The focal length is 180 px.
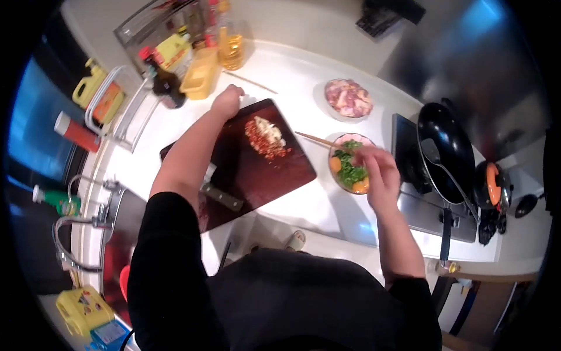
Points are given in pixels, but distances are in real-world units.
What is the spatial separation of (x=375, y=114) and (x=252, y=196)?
0.51 meters

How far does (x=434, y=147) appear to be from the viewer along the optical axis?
463 millimetres

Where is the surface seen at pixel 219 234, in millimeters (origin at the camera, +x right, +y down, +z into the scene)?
(-168, 171, 433)

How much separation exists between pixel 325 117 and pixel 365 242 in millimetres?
404

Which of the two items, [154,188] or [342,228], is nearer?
[154,188]

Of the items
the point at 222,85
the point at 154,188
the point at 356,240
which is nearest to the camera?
the point at 154,188

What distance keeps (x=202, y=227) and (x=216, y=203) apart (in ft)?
0.25

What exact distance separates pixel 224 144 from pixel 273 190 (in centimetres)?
18.6

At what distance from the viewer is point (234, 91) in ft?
1.34

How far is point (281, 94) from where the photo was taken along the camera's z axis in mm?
569

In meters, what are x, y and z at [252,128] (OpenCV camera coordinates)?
(-0.084, -0.114, 0.485)

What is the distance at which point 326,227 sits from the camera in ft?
1.52

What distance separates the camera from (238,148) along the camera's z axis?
1.582ft

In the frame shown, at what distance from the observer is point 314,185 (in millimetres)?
484

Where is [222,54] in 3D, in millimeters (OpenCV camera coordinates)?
(-212, -404, 515)

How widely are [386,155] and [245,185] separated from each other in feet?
1.09

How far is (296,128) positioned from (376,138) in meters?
0.28

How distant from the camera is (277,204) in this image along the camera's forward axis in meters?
0.46

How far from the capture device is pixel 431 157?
447 mm

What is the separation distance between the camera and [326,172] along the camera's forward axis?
1.589 feet

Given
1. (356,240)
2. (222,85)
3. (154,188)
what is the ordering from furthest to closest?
(222,85) > (356,240) > (154,188)

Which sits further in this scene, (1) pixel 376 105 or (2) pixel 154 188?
(1) pixel 376 105

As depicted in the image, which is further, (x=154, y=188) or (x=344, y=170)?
(x=344, y=170)
